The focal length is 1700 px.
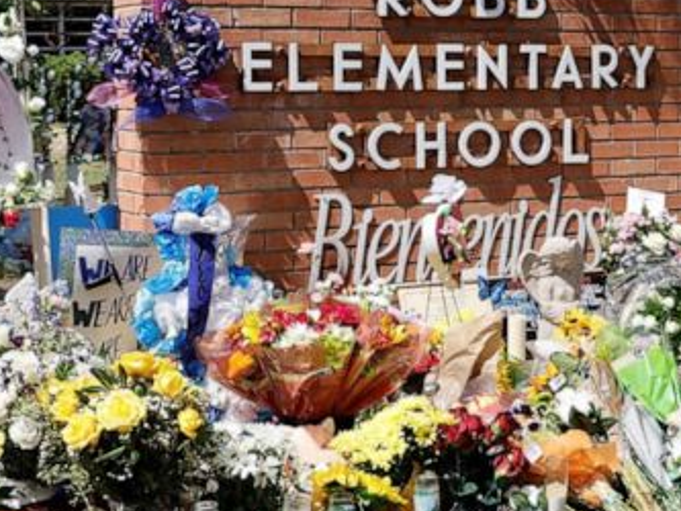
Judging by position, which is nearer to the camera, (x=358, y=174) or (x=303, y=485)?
(x=303, y=485)

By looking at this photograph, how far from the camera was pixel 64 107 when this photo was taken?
8767mm

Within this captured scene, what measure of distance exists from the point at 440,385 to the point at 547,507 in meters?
0.81

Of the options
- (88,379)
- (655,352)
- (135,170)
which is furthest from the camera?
(135,170)

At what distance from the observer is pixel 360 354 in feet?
15.8

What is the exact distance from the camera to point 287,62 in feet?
22.3

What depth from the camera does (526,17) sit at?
7.24 meters

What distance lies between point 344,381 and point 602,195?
2971 mm

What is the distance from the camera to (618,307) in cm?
619

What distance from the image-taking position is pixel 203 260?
553 centimetres

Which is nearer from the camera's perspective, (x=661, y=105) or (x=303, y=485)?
(x=303, y=485)

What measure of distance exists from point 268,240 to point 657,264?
61.3 inches

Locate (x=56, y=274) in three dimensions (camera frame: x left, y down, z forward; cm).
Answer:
(98, 7, 610)

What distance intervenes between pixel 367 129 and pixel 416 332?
2.08 m

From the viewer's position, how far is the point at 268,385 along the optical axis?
15.9 ft

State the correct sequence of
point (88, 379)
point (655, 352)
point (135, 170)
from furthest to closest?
point (135, 170) → point (655, 352) → point (88, 379)

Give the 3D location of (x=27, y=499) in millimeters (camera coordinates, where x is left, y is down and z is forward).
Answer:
(754, 594, 4288)

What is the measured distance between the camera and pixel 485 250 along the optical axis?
7.25 m

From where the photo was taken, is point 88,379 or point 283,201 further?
point 283,201

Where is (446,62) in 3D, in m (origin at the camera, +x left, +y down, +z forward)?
(-0.44, -0.81, 7.07)

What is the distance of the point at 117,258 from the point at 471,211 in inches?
77.8

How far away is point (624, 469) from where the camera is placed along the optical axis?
4822mm

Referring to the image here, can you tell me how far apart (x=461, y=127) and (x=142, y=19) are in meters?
1.49
